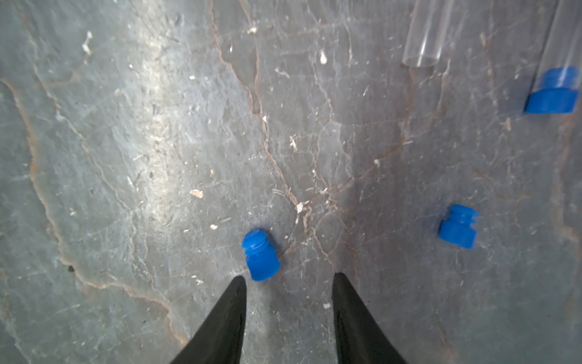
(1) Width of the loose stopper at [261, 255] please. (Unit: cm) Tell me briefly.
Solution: The loose stopper at [261, 255] has a width of 1.7 cm.
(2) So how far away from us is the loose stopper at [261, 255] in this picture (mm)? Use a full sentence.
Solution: The range from the camera to the loose stopper at [261, 255] is 108 mm.
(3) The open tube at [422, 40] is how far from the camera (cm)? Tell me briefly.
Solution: The open tube at [422, 40] sits 10.0 cm from the camera.
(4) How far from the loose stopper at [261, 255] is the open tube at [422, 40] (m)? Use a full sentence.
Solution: As the crow flies, the open tube at [422, 40] to the loose stopper at [261, 255] is 0.129 m.
